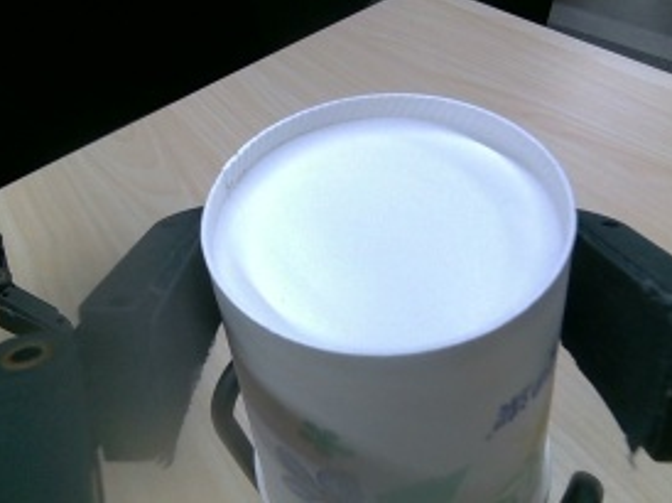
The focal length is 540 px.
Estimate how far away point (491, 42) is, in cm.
46.9
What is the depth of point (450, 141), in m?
0.092
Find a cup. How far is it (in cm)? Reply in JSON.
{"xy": [391, 214], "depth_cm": 8.3}
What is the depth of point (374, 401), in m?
0.068
